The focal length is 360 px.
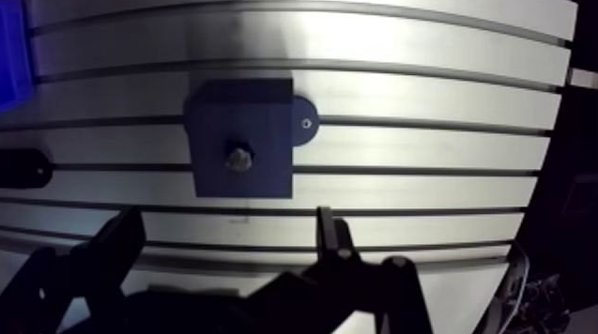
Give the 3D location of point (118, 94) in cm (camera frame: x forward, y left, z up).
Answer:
(29.9, 16.6, 6.8)

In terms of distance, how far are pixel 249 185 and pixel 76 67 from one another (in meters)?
0.205

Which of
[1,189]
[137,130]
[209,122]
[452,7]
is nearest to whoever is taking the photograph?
[209,122]

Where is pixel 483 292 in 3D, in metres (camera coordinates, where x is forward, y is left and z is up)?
(0.416, -0.248, -0.167)

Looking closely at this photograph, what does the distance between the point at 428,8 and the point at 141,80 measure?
25.7 centimetres

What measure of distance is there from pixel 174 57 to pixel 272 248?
22.6 centimetres

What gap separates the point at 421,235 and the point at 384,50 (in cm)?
21.0

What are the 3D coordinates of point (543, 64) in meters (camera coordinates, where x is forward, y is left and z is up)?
(0.286, -0.242, 0.103)

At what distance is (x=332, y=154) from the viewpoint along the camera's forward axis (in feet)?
1.089

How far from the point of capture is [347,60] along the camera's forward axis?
0.954 ft

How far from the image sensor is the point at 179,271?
38.7cm

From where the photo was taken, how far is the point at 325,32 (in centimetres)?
27.9

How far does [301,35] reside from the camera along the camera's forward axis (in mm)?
280

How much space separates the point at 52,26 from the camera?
0.877 feet

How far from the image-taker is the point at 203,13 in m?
0.269

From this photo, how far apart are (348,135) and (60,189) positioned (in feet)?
1.060

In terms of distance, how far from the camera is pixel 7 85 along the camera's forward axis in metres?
0.283

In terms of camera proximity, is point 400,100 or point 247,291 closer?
point 400,100

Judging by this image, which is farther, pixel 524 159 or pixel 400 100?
pixel 524 159

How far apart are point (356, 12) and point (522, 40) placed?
0.164 metres

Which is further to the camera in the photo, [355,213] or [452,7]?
[355,213]

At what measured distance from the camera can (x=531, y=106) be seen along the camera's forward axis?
1.009ft

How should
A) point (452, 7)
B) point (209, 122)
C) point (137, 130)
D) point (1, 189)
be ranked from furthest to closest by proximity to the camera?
point (1, 189), point (137, 130), point (452, 7), point (209, 122)
